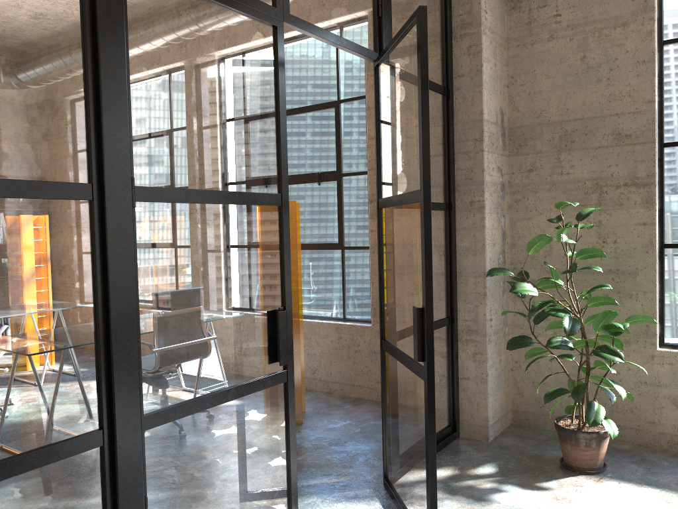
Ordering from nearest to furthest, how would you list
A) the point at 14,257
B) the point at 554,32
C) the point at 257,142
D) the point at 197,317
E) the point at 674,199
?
the point at 14,257 < the point at 197,317 < the point at 257,142 < the point at 674,199 < the point at 554,32

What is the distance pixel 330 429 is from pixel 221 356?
2.18 metres

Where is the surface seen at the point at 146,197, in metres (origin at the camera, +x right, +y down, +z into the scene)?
(-0.64, -0.19, 1.94)

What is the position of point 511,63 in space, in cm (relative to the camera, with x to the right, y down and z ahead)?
(120, -132, 409)

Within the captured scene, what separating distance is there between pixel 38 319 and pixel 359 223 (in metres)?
3.48

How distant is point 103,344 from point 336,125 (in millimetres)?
3580

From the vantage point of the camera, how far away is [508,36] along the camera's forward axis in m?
4.09

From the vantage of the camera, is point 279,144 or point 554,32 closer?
point 279,144

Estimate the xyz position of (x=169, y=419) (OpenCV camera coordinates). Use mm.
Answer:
(-583, 569, 2022)

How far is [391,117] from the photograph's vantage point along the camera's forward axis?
2.87m

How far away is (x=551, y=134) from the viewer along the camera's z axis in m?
3.96

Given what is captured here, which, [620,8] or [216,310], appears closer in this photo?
[216,310]

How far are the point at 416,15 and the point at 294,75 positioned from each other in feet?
9.96

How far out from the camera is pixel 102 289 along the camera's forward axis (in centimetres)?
181

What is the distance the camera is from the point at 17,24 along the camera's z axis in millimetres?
1609

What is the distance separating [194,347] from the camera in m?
2.12

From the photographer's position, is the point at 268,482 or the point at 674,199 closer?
the point at 268,482

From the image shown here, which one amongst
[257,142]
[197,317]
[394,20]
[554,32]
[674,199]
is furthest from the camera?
[554,32]

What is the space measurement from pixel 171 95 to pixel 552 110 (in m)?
2.81

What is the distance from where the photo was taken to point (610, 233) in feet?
12.4

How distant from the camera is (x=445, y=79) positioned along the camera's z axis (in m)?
3.83

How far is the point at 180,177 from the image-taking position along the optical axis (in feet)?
6.79

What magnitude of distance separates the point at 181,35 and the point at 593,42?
2845 mm
